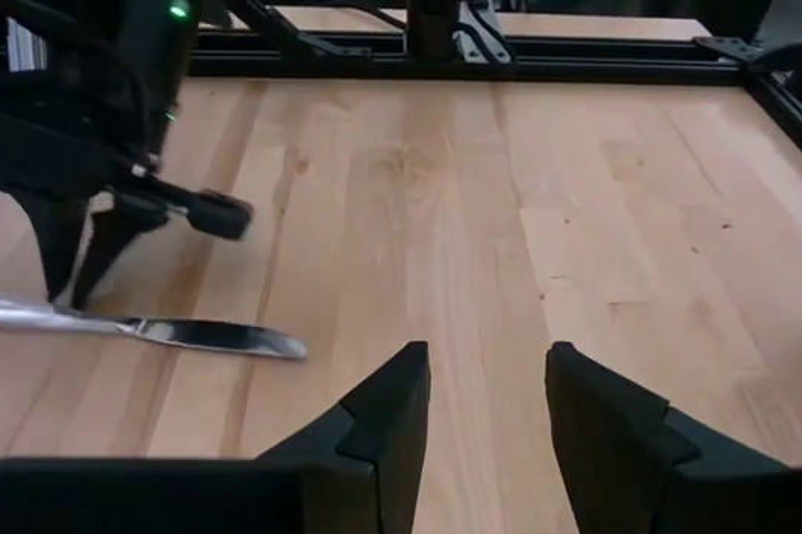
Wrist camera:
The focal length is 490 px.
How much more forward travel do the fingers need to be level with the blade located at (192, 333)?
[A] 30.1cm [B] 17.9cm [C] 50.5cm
B
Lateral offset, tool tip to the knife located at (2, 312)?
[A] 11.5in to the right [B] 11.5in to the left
B
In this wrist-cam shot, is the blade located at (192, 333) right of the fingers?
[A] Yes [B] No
B
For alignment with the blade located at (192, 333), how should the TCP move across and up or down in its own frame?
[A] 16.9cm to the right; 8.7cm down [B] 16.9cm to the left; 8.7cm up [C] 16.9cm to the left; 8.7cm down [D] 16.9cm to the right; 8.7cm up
C
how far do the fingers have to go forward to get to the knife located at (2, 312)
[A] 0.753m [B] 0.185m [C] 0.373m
B
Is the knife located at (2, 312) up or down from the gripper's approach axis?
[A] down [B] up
A
